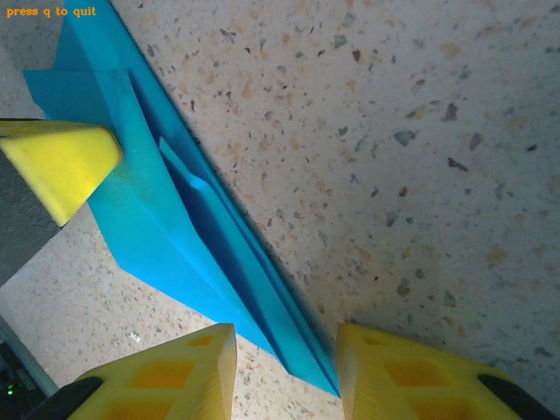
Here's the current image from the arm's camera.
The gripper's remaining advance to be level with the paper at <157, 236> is 2.1 inches.
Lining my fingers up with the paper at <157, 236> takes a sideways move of 2.1 inches to the left.
